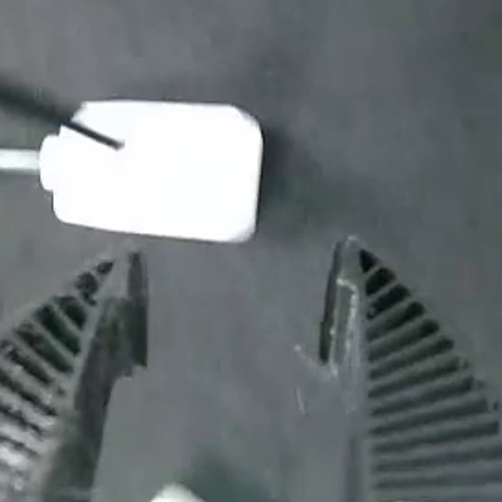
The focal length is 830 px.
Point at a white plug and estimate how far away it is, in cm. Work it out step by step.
Location: (181, 179)
Opposite edges: (39, 157), (259, 176)
Span in pixels = √((259 - 39)² + (176 - 157)²) = 221 px
Actual span ≈ 5.6 cm
Distance = focal length · actual span / span in pixels = 830 · 5.6 / 221 = 21.0 cm
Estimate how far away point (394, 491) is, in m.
0.085
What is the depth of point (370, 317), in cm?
11.5
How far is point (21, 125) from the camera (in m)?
0.229
